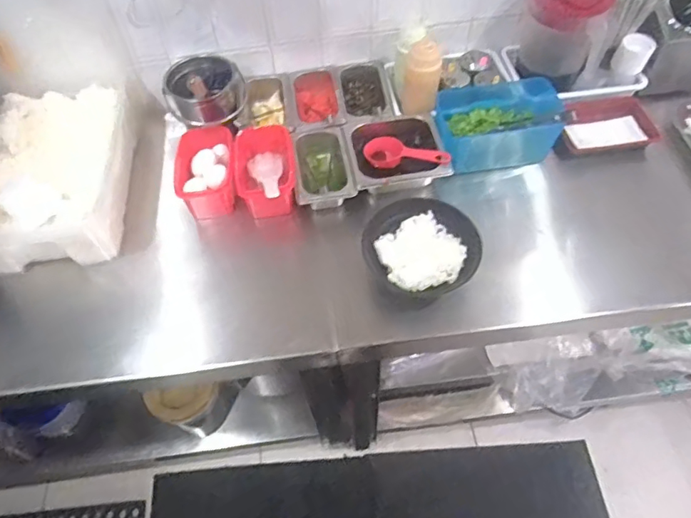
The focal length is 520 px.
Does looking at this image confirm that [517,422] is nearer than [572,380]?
No

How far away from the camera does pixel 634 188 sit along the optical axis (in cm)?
110.7

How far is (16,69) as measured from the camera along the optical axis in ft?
3.24

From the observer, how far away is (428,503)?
139.9 cm

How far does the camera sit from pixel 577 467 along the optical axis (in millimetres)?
1416

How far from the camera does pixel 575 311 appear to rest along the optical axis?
59.17 inches

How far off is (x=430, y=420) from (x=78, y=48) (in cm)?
113.6

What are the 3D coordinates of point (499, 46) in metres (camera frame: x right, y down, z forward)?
(0.314, -0.439, 1.071)

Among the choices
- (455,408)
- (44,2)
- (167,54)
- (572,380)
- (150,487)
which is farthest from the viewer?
(150,487)

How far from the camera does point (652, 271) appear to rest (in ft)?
4.08

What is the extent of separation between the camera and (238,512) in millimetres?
1411

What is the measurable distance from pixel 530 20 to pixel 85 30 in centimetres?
84.8

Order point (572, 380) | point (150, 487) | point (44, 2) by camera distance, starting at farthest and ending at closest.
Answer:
point (150, 487), point (572, 380), point (44, 2)

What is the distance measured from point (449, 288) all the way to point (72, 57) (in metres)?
0.84

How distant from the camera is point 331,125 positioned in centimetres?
98.8

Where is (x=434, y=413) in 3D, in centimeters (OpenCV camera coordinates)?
(21.2, 37.0, 130.5)

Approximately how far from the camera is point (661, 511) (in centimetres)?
136.8

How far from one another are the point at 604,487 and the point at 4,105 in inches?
65.26

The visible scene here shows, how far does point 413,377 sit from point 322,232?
372mm

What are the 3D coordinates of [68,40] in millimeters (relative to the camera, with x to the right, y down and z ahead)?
(-534, -420, 962)

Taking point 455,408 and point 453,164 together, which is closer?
point 453,164

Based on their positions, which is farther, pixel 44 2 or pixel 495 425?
pixel 495 425

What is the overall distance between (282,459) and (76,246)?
87.6 cm
